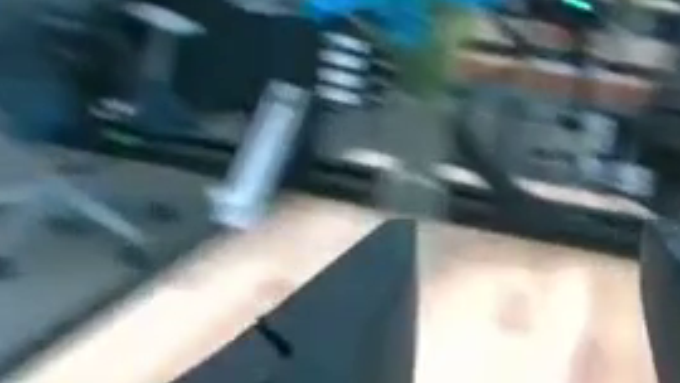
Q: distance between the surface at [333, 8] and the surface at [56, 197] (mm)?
2475 mm.

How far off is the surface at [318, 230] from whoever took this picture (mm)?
749 mm.

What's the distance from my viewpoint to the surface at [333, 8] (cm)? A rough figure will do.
53 cm.

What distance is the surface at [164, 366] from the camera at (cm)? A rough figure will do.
52 cm.

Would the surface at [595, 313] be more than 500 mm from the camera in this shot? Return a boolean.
True

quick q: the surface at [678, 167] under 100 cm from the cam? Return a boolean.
True

